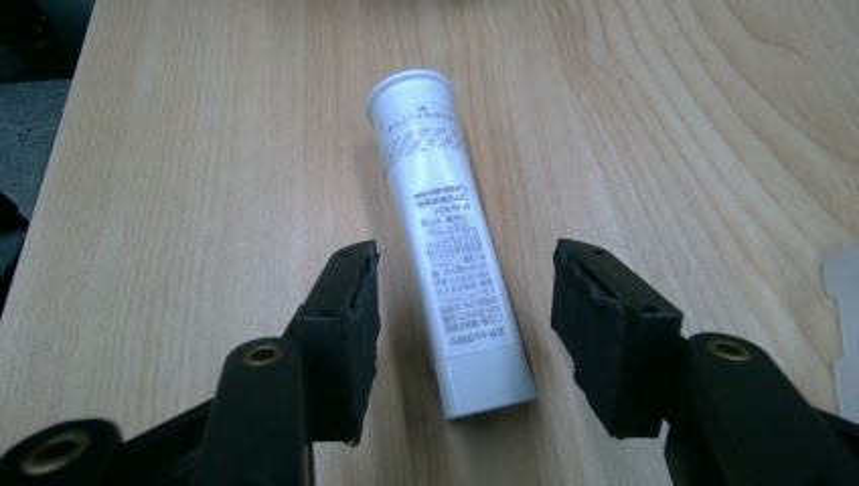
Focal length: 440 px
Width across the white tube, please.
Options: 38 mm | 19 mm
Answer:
19 mm
